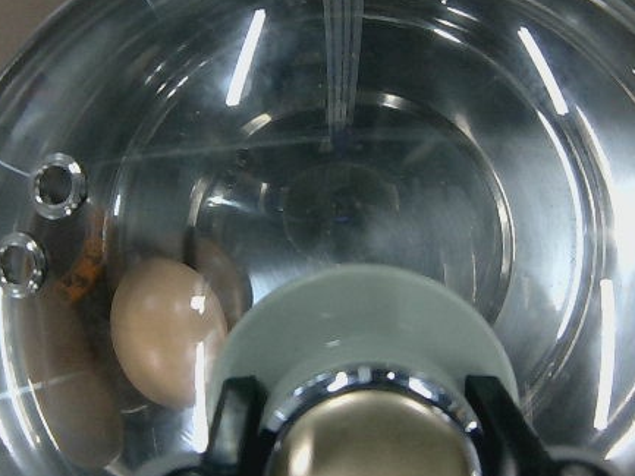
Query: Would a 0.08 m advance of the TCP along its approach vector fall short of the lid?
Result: Yes.
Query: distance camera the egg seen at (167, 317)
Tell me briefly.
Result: Looks like 0.25 m.
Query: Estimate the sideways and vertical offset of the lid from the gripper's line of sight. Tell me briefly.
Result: Move 0.03 m right and 0.08 m up to align with the lid.
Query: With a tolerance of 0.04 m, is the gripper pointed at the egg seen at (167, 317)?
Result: No.
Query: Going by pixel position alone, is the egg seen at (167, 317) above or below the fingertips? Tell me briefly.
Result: The egg seen at (167, 317) appears above the fingertips in the picture.
